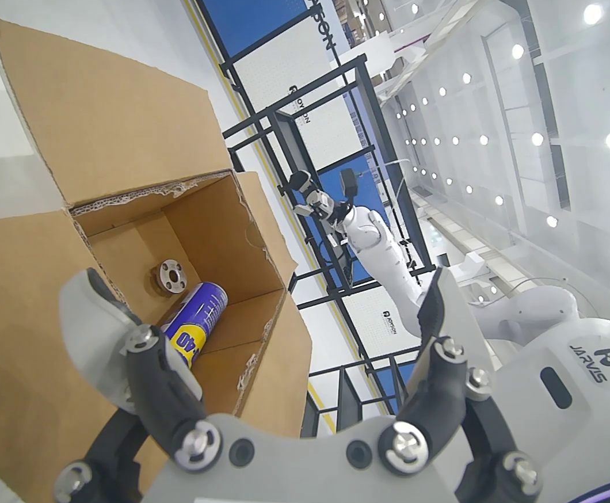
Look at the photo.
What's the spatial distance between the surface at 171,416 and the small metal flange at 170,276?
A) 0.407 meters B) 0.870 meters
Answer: A) 0.407 meters
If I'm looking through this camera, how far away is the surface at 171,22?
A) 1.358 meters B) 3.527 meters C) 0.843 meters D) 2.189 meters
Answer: D) 2.189 meters
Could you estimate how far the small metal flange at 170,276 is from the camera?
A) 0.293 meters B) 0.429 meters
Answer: B) 0.429 meters
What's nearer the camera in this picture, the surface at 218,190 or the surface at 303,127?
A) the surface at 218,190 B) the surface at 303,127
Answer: A) the surface at 218,190
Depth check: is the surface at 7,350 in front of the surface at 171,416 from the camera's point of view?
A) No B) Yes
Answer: A) No
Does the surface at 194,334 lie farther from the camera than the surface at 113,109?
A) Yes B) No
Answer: A) Yes
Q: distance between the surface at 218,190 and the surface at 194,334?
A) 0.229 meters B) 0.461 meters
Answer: A) 0.229 meters
